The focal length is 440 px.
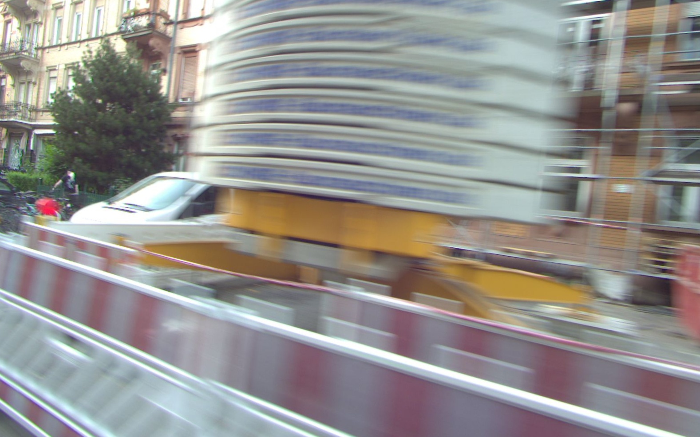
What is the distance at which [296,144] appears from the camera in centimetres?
347

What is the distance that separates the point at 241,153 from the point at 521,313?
600 cm

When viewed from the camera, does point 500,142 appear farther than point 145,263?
No

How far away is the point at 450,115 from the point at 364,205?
91 centimetres

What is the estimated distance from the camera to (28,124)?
2601 centimetres

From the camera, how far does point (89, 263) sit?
4.10m

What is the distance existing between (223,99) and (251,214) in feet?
3.59

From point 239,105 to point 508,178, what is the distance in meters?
2.34

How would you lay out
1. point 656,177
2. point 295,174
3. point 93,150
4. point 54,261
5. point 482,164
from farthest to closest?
1. point 93,150
2. point 656,177
3. point 54,261
4. point 295,174
5. point 482,164

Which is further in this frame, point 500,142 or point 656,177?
point 656,177

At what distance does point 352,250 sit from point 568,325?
4.13m

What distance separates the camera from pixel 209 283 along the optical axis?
700 cm

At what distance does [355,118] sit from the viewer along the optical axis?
3.31m

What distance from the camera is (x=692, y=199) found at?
10.3 meters

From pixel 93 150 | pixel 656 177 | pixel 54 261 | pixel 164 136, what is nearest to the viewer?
pixel 54 261

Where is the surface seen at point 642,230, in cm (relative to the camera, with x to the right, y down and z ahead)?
(698, 27, 1052)

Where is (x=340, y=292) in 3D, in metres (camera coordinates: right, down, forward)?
(-0.11, 0.86, 5.27)

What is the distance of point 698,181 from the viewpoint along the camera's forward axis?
9.18 m

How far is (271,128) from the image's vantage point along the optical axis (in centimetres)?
357

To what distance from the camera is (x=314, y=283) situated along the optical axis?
5.38m

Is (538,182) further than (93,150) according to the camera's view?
No

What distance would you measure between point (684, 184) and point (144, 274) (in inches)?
429

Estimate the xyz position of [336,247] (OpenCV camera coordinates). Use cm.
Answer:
(-11, 23, 366)
